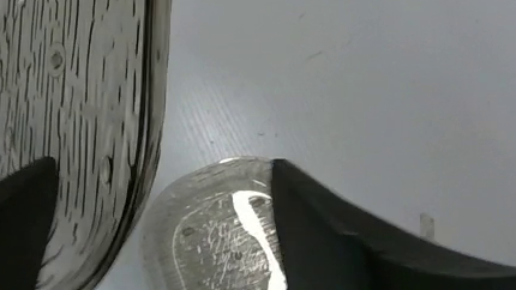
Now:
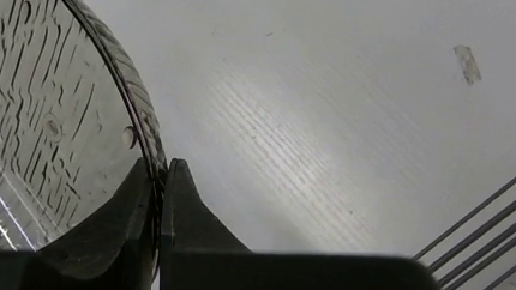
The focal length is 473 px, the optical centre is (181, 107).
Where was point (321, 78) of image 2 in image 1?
hidden
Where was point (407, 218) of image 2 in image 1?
out of view
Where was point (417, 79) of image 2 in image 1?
hidden
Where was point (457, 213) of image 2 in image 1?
out of view
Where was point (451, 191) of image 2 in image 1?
out of view
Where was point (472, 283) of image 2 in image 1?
out of view
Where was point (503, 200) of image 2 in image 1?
out of view
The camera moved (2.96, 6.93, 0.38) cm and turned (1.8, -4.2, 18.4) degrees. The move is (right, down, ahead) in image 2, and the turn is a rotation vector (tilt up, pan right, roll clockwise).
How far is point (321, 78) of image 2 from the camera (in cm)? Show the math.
Match in image 1: hidden, so can't triangulate
Estimated depth ≈ 36.3 cm
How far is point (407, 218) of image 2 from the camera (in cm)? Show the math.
Match in image 1: out of view, so can't triangulate
Estimated depth ≈ 30.6 cm
